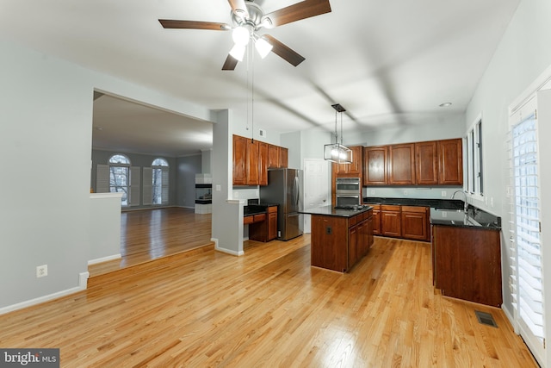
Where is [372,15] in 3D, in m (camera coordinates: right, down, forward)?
(0.84, -1.46, 1.95)

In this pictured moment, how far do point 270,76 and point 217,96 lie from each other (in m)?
1.18

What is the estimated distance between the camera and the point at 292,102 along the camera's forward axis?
402 centimetres

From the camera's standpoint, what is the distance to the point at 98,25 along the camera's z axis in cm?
211

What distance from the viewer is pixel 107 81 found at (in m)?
3.06

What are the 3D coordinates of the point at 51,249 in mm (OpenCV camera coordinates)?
(-2580, 753, 2584)

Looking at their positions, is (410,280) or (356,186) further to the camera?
(356,186)

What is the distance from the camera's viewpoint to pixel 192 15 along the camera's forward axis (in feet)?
6.50

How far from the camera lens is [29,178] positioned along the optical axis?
2451mm

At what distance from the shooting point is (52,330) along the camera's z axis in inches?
80.2

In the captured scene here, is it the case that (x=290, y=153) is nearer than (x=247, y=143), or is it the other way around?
(x=247, y=143)

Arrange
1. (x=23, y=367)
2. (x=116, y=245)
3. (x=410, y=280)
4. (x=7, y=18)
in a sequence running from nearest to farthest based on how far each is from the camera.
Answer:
1. (x=23, y=367)
2. (x=7, y=18)
3. (x=410, y=280)
4. (x=116, y=245)

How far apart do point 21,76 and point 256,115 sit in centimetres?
332

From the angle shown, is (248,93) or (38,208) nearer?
(38,208)

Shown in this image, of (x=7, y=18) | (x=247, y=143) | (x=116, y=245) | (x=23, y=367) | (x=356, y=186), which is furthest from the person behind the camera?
(x=356, y=186)

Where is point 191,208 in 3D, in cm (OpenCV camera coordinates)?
(-408, 121, 1093)

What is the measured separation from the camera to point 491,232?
246 cm

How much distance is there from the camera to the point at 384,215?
552 cm

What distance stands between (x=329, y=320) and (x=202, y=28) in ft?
9.12

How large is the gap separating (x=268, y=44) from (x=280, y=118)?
321 centimetres

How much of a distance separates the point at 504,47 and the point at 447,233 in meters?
1.99

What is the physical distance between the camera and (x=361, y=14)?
1.93 meters

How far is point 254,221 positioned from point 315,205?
2047 mm
